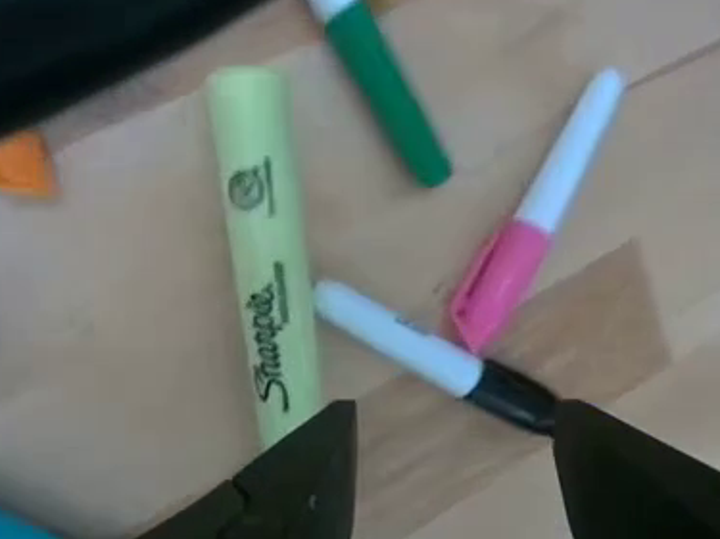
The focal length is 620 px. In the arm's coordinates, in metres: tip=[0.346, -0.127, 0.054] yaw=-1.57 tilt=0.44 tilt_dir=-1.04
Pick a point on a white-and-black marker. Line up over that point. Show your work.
White-and-black marker: pixel (431, 357)
Spot straight below the gripper: (354, 367)
Error right in the image ≈ 0.018 m
Error up in the image ≈ 0.003 m
Image right, in the arm's axes = (cos(yaw), sin(yaw)) = (cos(-1.57), sin(-1.57)) = (0.001, -1.000)
Image up, in the arm's axes = (-sin(yaw), cos(yaw)) = (1.000, 0.001)
Move = error right × image right + error up × image up = 0.018 × (0.001, -1.000) + 0.003 × (1.000, 0.001) = (0.003, -0.018) m
New position = tip + move = (0.346, -0.127) + (0.003, -0.018) = (0.349, -0.145) m
Length of the move = √(0.003² + (-0.018)²) = 0.018 m
Lined up before the move (within 0.02 m)? 0.018 < 0.02, so yes
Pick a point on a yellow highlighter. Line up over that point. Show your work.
Yellow highlighter: pixel (260, 302)
Spot straight below the gripper: (354, 367)
Error right in the image ≈ -0.027 m
Error up in the image ≈ 0.020 m
Image right, in the arm's axes = (cos(yaw), sin(yaw)) = (cos(-1.57), sin(-1.57)) = (0.001, -1.000)
Image up, in the arm's axes = (-sin(yaw), cos(yaw)) = (1.000, 0.001)
Move = error right × image right + error up × image up = -0.027 × (0.001, -1.000) + 0.020 × (1.000, 0.001) = (0.020, 0.027) m
New position = tip + move = (0.346, -0.127) + (0.020, 0.027) = (0.366, -0.100) m
Length of the move = √(0.020² + 0.027²) = 0.034 m
Lined up before the move (within 0.02 m)? 0.034 ≥ 0.02, so no
